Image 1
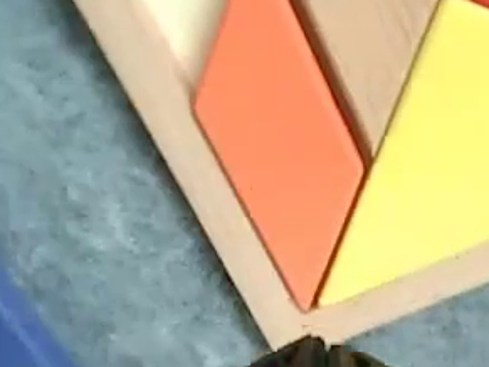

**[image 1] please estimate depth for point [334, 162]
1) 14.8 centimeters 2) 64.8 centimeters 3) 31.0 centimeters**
1) 14.8 centimeters

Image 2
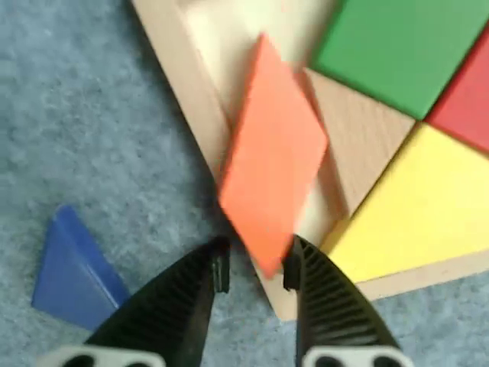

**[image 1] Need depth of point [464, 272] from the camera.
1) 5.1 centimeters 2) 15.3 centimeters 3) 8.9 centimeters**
2) 15.3 centimeters

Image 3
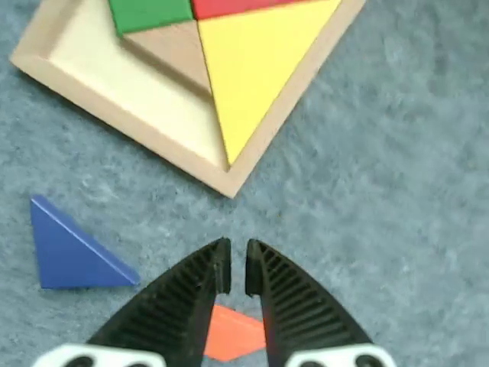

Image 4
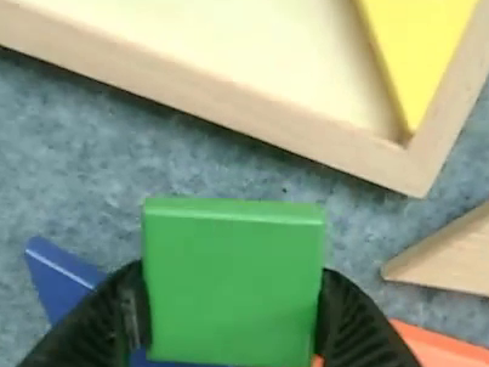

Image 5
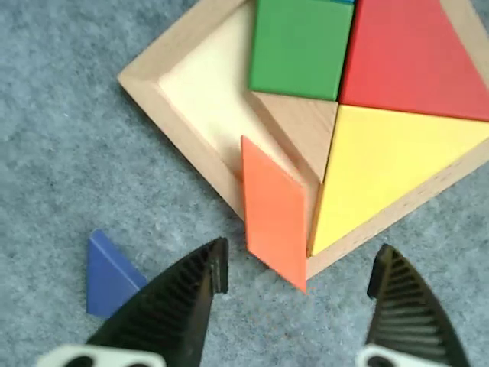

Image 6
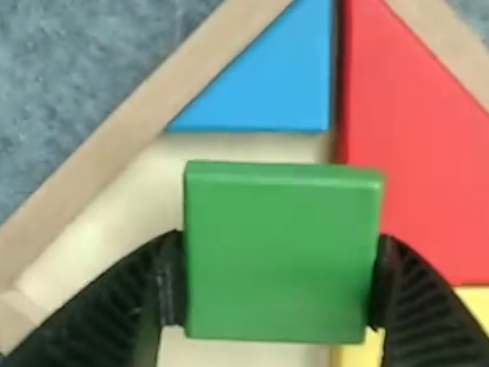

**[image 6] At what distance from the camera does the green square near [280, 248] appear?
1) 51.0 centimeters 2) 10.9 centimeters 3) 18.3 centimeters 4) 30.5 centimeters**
2) 10.9 centimeters

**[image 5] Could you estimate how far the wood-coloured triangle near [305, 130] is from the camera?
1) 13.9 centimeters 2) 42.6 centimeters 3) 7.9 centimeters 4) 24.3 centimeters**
1) 13.9 centimeters

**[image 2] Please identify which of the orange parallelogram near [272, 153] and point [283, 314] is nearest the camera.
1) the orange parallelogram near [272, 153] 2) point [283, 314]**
1) the orange parallelogram near [272, 153]

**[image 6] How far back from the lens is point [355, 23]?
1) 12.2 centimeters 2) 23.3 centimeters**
1) 12.2 centimeters

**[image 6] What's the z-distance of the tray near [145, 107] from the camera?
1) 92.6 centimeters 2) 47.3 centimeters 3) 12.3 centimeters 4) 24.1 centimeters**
3) 12.3 centimeters

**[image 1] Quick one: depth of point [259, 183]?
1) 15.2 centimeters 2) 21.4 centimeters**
1) 15.2 centimeters

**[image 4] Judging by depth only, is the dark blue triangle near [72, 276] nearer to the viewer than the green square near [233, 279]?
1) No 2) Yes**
1) No

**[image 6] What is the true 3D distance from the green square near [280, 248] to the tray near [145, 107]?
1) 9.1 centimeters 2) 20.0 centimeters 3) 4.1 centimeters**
3) 4.1 centimeters

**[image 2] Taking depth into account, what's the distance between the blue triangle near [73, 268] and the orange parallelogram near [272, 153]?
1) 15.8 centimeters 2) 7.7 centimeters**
2) 7.7 centimeters

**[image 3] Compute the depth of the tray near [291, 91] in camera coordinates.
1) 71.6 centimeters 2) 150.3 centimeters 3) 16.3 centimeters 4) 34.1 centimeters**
3) 16.3 centimeters

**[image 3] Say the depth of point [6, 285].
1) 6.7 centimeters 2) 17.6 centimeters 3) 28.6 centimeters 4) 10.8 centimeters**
2) 17.6 centimeters

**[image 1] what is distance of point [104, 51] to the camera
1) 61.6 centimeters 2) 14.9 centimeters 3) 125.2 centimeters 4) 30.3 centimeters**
2) 14.9 centimeters

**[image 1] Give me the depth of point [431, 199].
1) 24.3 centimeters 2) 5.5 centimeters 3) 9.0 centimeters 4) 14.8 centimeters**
4) 14.8 centimeters

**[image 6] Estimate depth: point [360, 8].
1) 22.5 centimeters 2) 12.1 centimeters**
2) 12.1 centimeters

